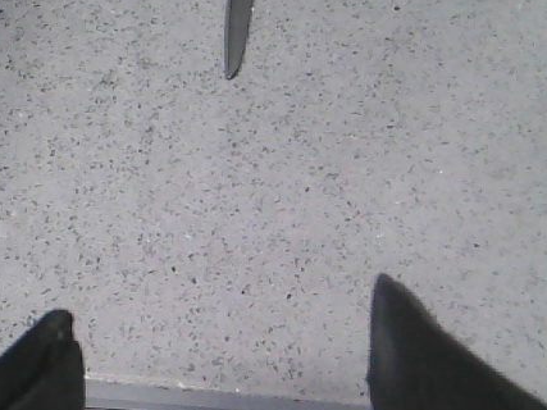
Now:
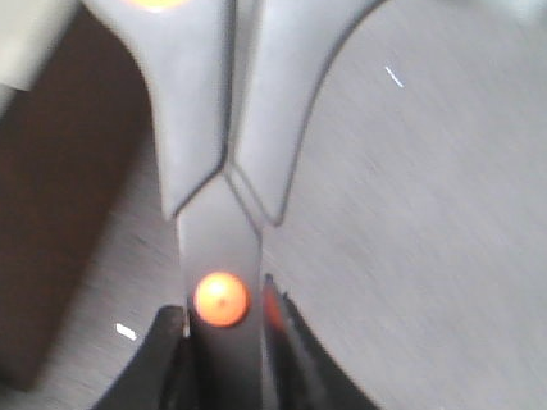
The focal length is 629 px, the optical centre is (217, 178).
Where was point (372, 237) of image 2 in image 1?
out of view
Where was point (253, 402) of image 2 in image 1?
moved
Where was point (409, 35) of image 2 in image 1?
out of view
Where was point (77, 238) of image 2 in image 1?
out of view
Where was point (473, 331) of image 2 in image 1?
out of view
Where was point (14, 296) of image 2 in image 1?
out of view
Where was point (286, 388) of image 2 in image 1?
on the gripper
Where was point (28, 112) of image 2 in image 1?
out of view
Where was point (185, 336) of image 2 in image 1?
on the gripper
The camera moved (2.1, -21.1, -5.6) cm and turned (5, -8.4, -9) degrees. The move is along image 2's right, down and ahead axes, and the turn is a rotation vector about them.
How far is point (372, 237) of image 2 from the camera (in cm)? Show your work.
Same point in image 1: out of view, so can't triangulate
Depth by eye ≈ 47.7 cm
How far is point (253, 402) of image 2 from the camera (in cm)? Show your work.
Same point in image 1: it moved, so can't triangulate
Depth by eye ≈ 10.5 cm
